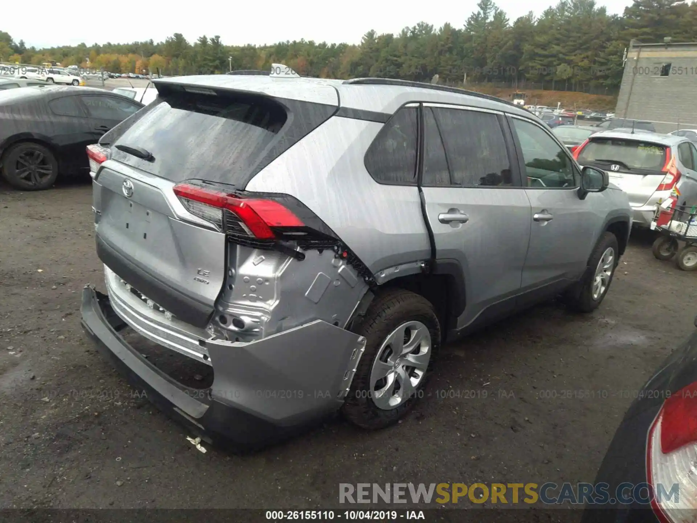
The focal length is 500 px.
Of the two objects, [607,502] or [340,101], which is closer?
[607,502]

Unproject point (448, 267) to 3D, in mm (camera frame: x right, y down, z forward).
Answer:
(573, 34, 2891)

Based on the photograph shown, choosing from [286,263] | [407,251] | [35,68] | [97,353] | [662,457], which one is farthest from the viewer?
[35,68]

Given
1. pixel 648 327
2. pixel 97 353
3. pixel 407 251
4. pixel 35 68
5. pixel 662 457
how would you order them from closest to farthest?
pixel 662 457
pixel 407 251
pixel 97 353
pixel 648 327
pixel 35 68

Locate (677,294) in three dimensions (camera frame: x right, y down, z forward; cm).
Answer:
(367, 37, 562)

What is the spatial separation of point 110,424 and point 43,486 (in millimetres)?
474

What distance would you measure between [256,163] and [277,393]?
102 cm

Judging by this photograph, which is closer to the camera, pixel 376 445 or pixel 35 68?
pixel 376 445

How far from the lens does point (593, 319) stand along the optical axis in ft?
15.6

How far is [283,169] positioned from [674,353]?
172 centimetres

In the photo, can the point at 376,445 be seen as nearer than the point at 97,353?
Yes

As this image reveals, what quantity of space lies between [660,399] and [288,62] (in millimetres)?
22332

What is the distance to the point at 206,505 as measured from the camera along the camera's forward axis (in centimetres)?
228

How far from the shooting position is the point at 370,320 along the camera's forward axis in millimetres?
2547

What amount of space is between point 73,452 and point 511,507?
2178 millimetres

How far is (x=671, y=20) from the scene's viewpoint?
2603 inches

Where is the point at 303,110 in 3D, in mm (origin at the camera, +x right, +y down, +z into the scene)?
(-205, -686, 2289)

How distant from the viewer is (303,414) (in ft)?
7.83

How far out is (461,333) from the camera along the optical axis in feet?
10.8

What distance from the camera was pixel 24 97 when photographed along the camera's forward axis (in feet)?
24.9

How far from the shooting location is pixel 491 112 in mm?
3387

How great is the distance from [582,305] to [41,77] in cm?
4488

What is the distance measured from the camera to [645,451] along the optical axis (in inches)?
60.2
